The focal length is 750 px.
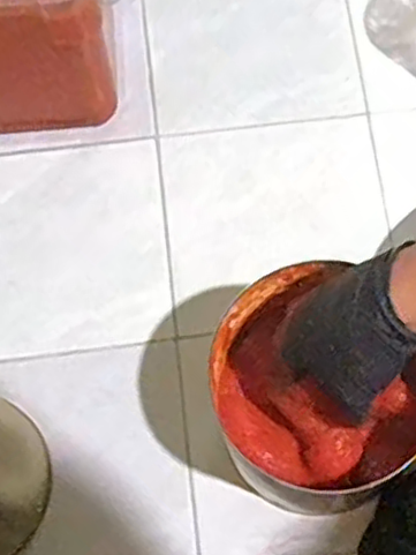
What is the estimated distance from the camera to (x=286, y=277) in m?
0.522

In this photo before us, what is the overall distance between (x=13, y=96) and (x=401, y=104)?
0.352 metres

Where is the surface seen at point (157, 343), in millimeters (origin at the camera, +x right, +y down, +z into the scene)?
(-43, 58, 653)

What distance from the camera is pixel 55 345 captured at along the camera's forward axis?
66.0 centimetres

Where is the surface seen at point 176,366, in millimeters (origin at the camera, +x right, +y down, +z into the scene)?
(-26, 77, 645)

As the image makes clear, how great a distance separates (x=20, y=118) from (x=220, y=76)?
0.633 feet

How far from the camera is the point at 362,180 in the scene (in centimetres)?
70.3

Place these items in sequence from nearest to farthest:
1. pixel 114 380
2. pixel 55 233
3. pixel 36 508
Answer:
pixel 36 508
pixel 114 380
pixel 55 233

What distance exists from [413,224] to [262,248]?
0.143m

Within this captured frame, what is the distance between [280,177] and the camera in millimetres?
710

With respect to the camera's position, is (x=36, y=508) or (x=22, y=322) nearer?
(x=36, y=508)

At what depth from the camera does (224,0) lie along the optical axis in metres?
0.788

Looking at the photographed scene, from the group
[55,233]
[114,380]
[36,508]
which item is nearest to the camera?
[36,508]

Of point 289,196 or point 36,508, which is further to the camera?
point 289,196

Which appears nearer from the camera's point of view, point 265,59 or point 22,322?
point 22,322

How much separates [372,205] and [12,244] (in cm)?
32.8

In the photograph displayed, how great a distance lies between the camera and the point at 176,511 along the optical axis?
601 mm

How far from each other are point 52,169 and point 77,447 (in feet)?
0.859

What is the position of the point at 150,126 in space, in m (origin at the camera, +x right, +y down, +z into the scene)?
(-0.052, -0.139, 0.740)

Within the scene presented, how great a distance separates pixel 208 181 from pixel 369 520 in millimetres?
339

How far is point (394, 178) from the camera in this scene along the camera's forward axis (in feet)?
2.302

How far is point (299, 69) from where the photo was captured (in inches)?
29.82

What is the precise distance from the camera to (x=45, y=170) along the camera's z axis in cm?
72.7
